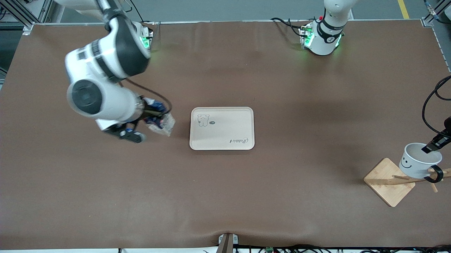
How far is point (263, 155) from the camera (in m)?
1.075
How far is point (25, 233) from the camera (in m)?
0.978
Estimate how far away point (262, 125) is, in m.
1.127
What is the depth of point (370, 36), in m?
1.311
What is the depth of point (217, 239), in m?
0.939
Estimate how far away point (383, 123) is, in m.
1.124
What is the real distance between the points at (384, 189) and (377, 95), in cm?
47.3
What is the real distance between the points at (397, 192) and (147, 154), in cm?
111.9
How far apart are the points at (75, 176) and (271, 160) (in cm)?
90.0
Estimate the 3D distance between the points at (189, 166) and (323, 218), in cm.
62.0
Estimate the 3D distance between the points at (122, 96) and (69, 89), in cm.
10.2
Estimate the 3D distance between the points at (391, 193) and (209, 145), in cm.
81.3
